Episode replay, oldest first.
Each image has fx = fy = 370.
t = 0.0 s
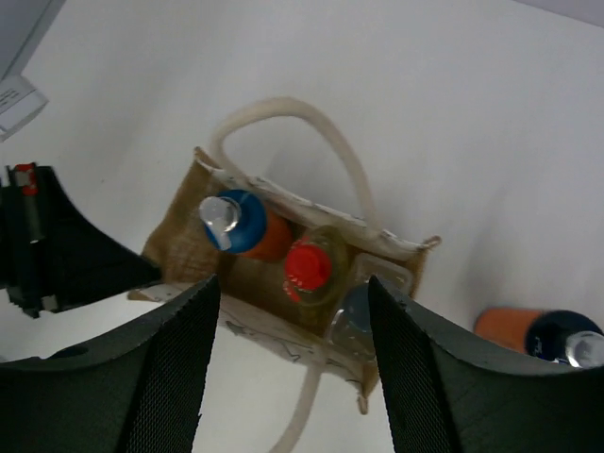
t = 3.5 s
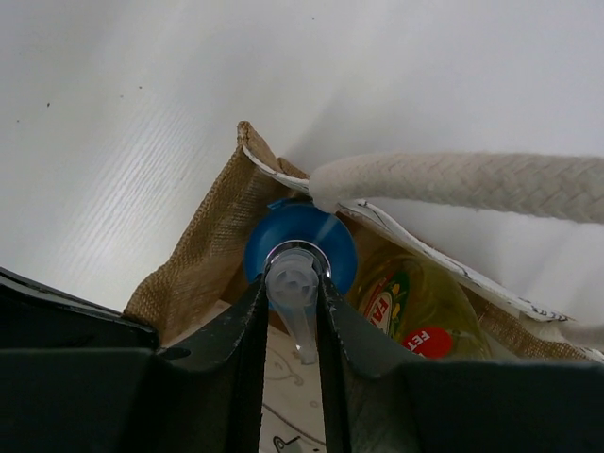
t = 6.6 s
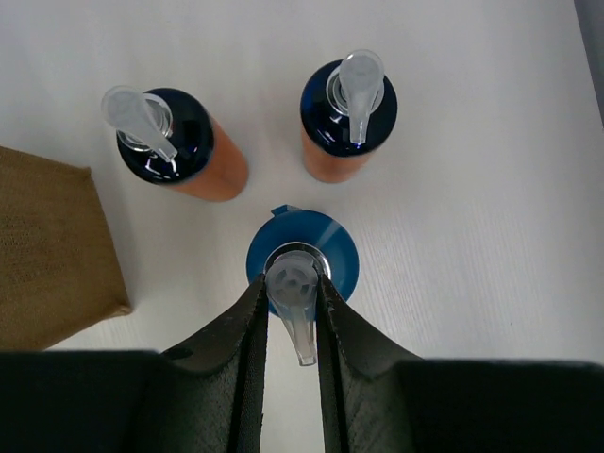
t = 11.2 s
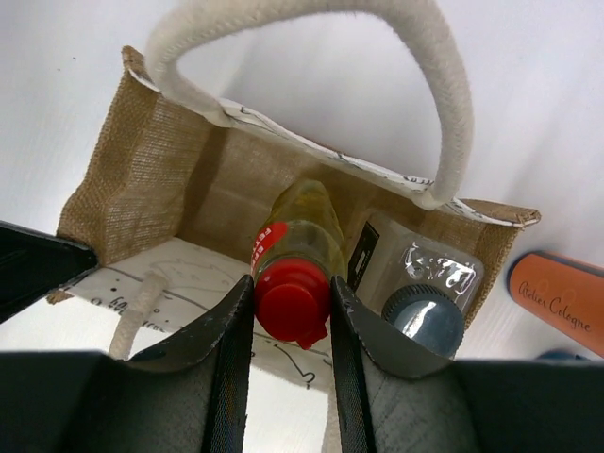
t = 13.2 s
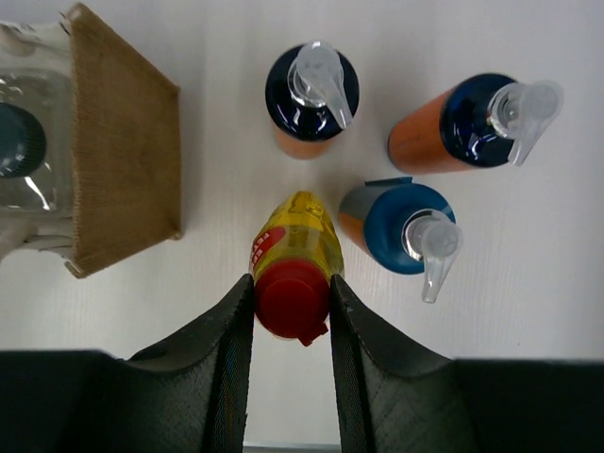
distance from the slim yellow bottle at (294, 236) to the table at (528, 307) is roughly 12.6 inches
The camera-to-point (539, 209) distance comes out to 14.1 inches.
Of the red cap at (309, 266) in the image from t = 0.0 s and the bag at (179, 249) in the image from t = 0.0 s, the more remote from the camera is the bag.
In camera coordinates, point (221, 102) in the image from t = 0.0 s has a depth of 19.4 inches.
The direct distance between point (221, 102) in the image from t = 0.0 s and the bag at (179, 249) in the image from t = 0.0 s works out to 9.5 inches.
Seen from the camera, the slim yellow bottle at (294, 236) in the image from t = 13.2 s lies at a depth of 6.4 inches.
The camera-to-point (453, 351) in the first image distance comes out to 3.0 inches.
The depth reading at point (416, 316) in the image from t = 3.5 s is 7.0 inches.
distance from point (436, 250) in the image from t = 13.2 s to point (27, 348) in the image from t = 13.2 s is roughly 15.5 inches
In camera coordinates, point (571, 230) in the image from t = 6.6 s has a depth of 13.2 inches.
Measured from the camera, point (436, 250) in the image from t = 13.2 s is 6.9 inches away.
